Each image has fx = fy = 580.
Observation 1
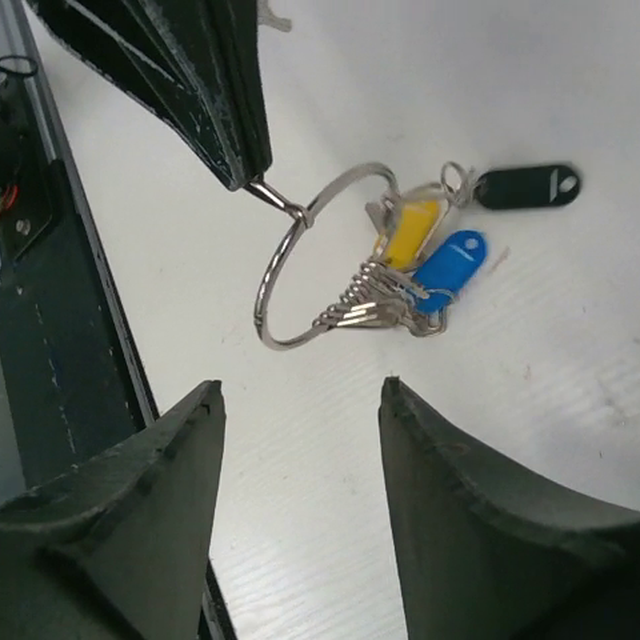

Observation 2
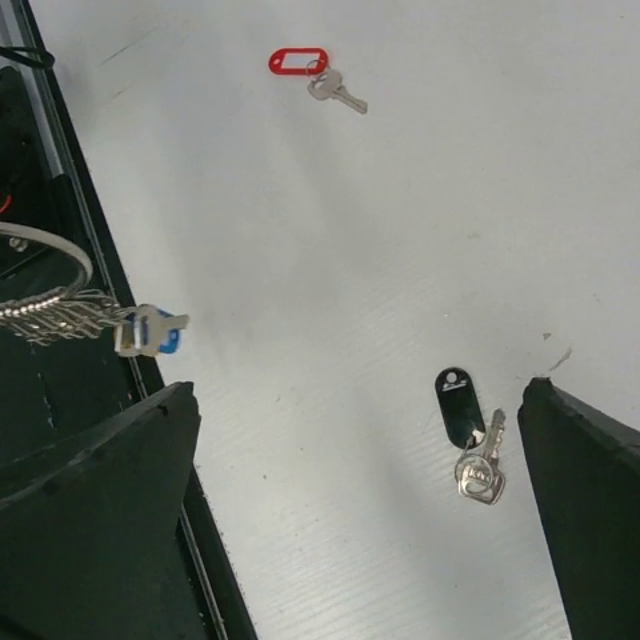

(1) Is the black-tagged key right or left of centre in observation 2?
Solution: Right
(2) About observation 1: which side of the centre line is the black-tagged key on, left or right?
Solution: Right
